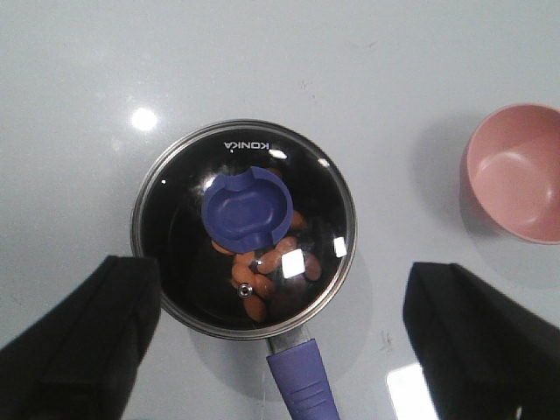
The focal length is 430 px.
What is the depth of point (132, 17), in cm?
47.1
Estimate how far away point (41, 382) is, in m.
0.07
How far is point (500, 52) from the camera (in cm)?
48.9
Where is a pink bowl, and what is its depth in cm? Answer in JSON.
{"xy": [514, 146], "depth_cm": 44.2}
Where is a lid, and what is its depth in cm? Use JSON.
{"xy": [243, 212], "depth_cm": 29.0}
